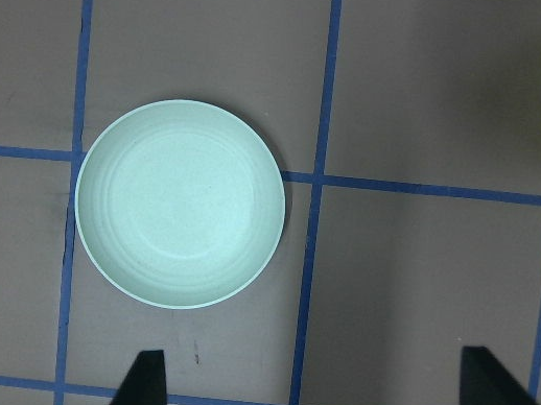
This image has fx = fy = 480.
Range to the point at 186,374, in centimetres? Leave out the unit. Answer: 50.8
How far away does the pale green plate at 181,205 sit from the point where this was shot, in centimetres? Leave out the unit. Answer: 48.6
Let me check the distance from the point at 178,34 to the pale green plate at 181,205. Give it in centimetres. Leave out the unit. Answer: 16.9
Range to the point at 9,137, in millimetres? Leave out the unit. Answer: 486
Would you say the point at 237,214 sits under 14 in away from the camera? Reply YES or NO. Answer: NO
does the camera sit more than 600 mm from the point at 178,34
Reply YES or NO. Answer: NO
